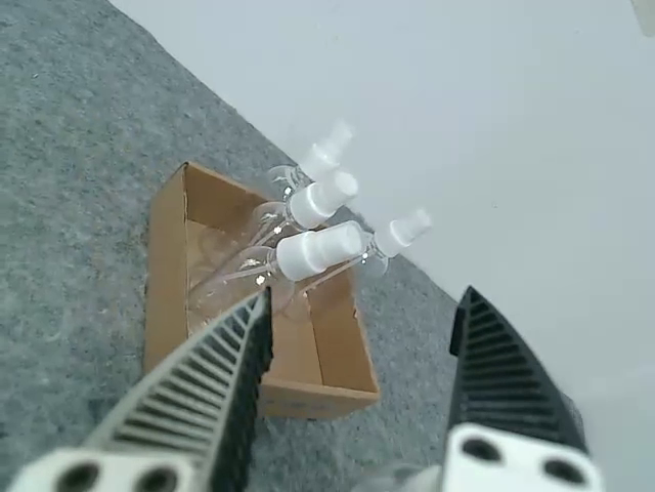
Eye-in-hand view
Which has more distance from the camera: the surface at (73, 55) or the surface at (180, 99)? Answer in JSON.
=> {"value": "surface at (180, 99)"}
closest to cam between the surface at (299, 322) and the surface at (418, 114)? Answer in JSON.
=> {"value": "surface at (299, 322)"}
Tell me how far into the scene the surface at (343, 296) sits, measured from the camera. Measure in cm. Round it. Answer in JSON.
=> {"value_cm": 45}
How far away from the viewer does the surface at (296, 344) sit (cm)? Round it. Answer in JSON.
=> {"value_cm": 43}
